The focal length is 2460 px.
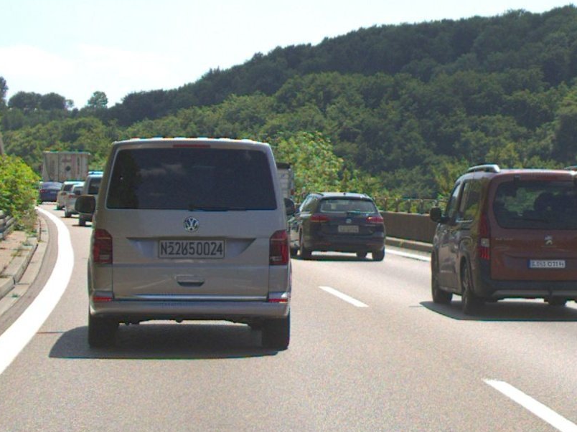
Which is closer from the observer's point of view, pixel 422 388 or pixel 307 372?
pixel 422 388

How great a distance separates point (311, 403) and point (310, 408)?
0.97ft

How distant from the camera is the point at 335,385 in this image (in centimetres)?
1888

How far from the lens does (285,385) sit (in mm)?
18873

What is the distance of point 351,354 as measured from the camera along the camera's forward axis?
21917 mm

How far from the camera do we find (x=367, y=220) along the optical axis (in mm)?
51511

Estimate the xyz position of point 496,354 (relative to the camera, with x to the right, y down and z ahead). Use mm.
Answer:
(1894, 1258, 22328)

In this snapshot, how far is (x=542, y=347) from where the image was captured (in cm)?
2369

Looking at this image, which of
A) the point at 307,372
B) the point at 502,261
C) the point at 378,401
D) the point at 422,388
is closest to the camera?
the point at 378,401

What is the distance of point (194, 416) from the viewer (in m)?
16.5

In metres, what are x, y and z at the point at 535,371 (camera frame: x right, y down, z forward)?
(2.09, 1.30, 20.74)

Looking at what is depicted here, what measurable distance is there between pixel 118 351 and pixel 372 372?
9.74 feet

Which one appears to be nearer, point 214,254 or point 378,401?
point 378,401

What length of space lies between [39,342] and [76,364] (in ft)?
9.14

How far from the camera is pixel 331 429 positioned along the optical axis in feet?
50.6

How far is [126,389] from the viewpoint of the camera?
1829 centimetres

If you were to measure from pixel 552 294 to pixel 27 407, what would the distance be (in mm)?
12862

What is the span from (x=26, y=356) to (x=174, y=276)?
4.77ft

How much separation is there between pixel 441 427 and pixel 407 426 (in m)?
0.21

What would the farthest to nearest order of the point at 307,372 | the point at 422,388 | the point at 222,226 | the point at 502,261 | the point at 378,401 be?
the point at 502,261 > the point at 222,226 > the point at 307,372 > the point at 422,388 > the point at 378,401

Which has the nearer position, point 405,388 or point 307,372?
point 405,388

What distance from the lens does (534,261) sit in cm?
2873

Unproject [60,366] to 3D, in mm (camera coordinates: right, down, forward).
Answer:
(-1887, 1241, 20358)
